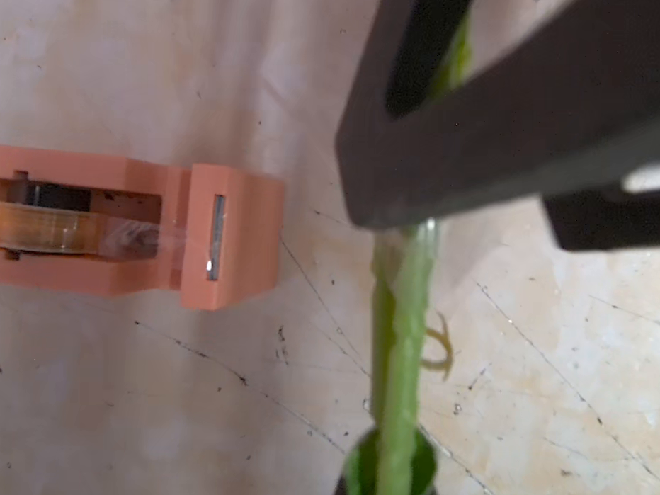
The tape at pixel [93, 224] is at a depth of 16.8 cm.
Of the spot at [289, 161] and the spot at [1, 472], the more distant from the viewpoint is the spot at [1, 472].
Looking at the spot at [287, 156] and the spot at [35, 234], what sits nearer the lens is the spot at [35, 234].
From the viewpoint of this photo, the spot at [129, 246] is 17.3 cm away.
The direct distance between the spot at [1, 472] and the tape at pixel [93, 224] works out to 14.4 cm.
